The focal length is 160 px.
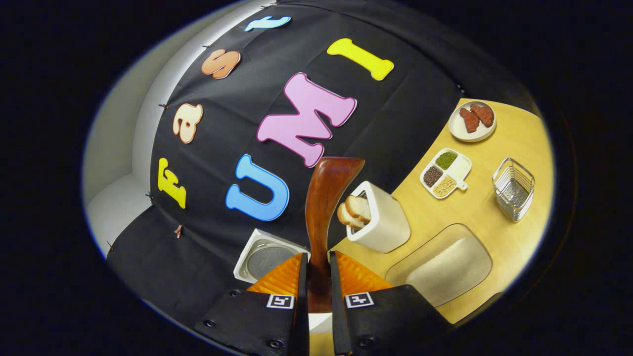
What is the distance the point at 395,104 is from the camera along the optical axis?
0.53 meters

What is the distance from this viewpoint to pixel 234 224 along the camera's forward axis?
0.74 metres

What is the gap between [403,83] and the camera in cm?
48.4

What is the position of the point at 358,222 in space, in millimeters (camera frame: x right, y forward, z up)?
(116, 418, -127)

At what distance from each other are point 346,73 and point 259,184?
0.67 m

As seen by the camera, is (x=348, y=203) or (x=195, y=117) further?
(x=195, y=117)

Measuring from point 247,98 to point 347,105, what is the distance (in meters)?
0.44

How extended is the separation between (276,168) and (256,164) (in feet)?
0.32

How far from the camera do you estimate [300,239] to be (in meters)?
0.78

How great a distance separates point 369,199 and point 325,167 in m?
0.37

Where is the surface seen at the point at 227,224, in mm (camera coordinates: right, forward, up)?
(-481, 731, -262)

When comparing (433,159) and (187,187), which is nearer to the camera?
(433,159)

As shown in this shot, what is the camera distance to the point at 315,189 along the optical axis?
0.342 ft

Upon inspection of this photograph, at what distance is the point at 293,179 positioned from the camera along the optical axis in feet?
2.25

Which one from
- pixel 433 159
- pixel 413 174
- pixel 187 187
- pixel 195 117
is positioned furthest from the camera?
pixel 187 187

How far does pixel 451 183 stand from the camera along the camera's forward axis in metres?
0.34

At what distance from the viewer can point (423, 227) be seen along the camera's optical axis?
0.37m

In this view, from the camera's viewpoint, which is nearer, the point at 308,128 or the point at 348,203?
the point at 348,203

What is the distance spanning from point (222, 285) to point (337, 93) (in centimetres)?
144.9

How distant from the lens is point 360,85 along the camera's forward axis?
51.4 centimetres

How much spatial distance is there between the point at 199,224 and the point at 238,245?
0.27 meters

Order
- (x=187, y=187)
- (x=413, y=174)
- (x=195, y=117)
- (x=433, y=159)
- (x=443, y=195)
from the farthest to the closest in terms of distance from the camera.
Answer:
1. (x=187, y=187)
2. (x=195, y=117)
3. (x=413, y=174)
4. (x=433, y=159)
5. (x=443, y=195)

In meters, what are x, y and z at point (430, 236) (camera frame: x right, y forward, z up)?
(0.309, 0.328, -0.168)
